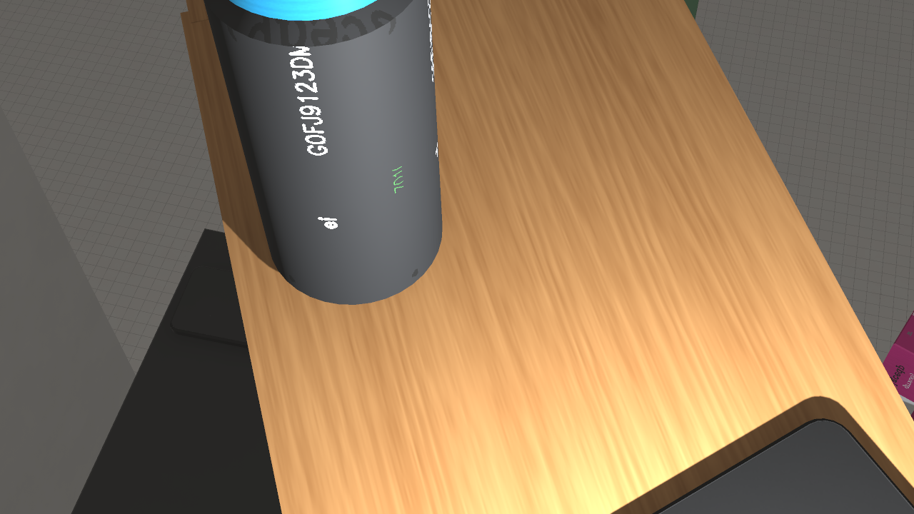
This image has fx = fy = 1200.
Prompt: Looking at this photo, what's the depth of point (253, 412) (metres)?
Response: 1.010

Prompt: How far into the scene is point (26, 181), counting from the camera (metres)?
Response: 1.129

Prompt: Is point (459, 229) more in the foreground than point (167, 284)?
Response: yes

Prompt: Depth reading at point (727, 333) (metres)?
Response: 0.418

Prompt: Which is further into the scene, point (783, 86) or point (204, 322)?
Response: point (783, 86)

Prompt: Compute the norm of the vector from point (167, 284) to point (459, 229). Measure in metres.
Response: 1.456

Prompt: Measure how far point (253, 412) and point (26, 181) are from each other. Measure in metres.
Response: 0.330

